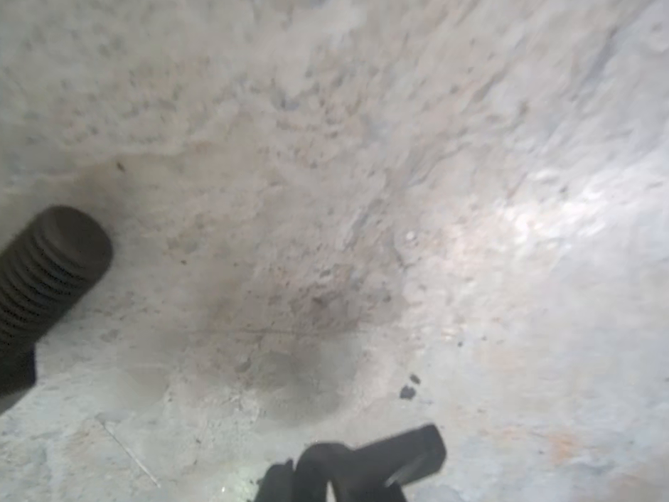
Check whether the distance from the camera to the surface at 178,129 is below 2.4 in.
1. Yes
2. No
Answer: 2
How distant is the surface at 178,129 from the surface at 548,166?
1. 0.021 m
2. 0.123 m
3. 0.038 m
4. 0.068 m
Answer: 4
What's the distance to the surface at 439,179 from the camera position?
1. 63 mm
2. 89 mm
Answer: 2
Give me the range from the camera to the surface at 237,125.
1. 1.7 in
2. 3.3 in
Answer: 2
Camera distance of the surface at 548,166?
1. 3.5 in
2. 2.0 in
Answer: 1
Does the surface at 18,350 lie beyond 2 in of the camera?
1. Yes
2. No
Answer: 1
